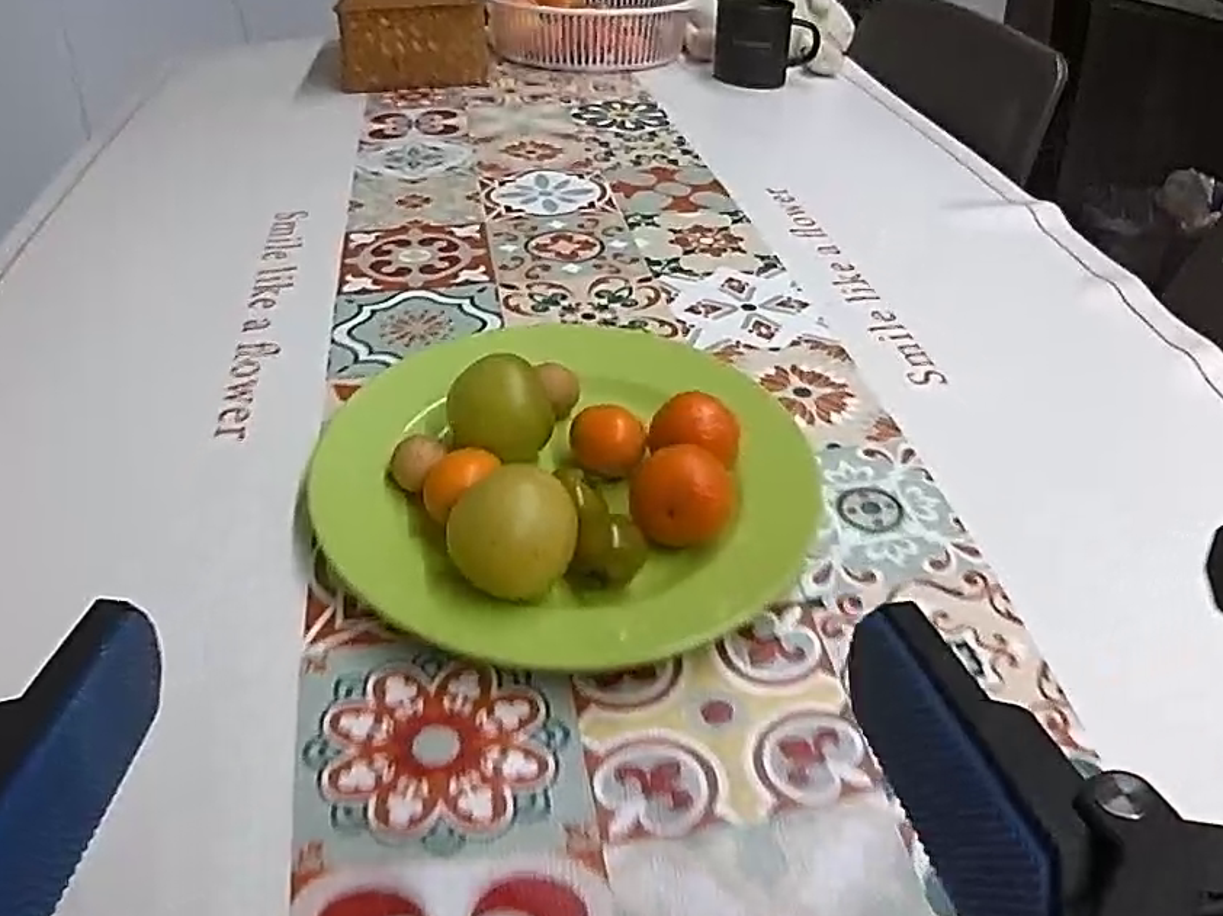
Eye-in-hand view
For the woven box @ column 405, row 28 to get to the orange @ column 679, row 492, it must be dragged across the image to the right.
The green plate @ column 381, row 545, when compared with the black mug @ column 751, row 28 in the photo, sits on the left.
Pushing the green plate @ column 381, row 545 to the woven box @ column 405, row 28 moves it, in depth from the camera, farther
